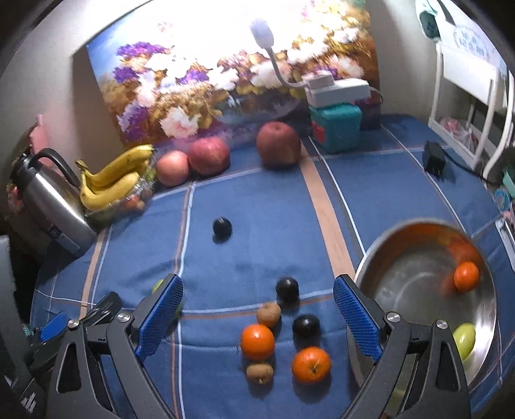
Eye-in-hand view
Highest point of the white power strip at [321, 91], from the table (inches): 5.2
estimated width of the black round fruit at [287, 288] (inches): 0.9
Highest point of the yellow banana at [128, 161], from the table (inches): 3.8
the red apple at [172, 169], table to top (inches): 2.1
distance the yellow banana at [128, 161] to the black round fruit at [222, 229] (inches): 9.3
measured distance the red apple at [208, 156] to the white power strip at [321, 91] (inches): 8.7
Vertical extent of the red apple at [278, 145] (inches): 2.5
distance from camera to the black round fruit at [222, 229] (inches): 10.1
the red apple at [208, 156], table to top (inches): 2.2
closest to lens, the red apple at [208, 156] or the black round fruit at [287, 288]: black round fruit
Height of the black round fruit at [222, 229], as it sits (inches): 0.8
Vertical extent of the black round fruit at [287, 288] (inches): 0.9
